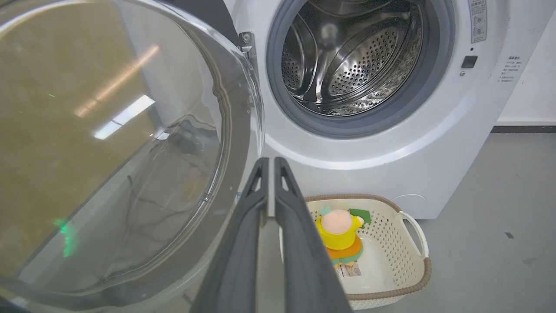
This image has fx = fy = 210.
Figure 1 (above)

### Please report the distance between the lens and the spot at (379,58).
715 millimeters

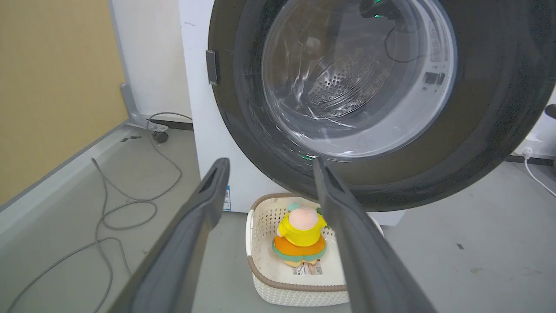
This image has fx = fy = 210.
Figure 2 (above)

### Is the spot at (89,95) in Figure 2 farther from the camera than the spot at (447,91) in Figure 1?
Yes

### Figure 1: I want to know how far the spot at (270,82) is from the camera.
435 millimeters

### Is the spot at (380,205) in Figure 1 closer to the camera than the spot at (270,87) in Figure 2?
No

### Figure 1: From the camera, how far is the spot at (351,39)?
706 millimeters

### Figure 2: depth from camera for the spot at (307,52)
447 millimeters

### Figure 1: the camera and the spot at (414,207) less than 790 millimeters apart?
Yes

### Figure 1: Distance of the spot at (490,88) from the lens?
382 millimeters

